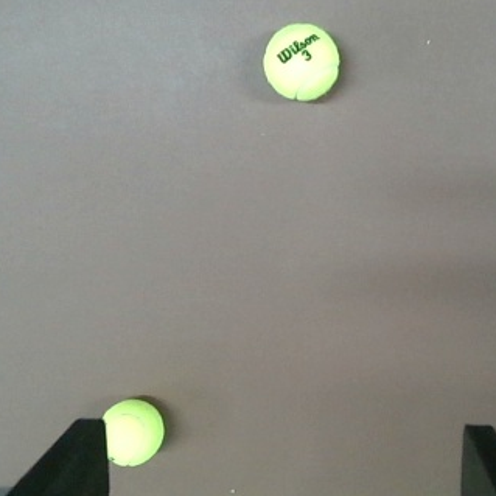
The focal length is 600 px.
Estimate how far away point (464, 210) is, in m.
0.61
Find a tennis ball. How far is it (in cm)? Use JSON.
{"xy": [299, 56], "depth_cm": 52.3}
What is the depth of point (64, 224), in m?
0.62
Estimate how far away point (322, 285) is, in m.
0.63
